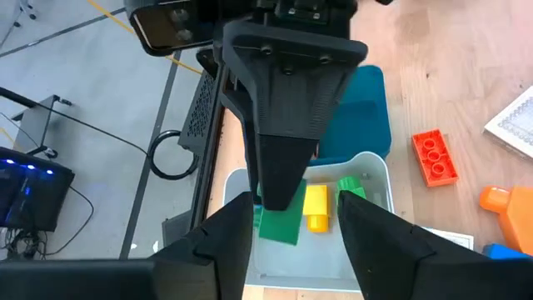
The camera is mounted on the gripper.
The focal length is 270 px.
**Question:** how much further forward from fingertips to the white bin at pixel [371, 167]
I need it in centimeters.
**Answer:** 18.3 centimeters

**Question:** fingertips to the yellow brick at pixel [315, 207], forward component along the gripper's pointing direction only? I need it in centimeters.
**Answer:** 19.8 centimeters

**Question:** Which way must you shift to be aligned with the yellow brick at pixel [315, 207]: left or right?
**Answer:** right

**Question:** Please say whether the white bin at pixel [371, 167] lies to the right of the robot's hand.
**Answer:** yes

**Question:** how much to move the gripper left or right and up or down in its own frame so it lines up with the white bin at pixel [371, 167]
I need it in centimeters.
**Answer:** 10.4 centimeters to the right / 6.3 centimeters down

